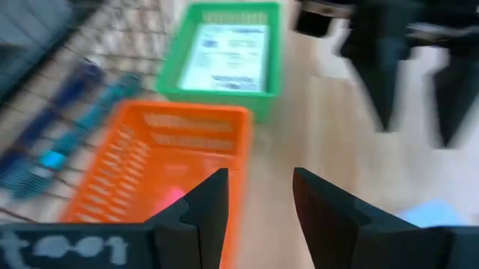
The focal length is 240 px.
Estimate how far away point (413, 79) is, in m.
0.282
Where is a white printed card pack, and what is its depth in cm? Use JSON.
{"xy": [224, 55], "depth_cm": 26.7}
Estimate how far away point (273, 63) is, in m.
0.242
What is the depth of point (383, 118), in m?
0.155
